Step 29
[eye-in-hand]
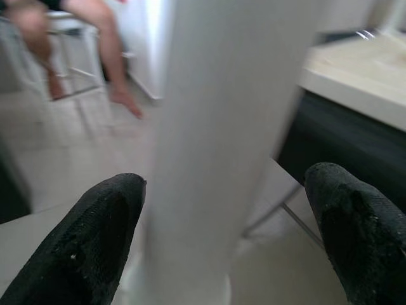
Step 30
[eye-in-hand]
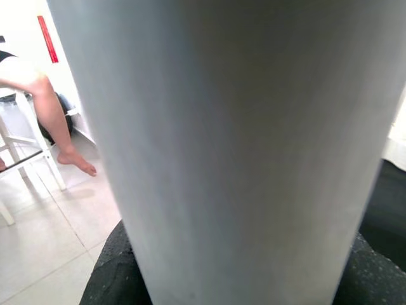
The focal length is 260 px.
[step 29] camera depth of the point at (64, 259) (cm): 5.8
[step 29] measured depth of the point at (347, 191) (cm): 7.4
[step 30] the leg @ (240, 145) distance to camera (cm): 4.6
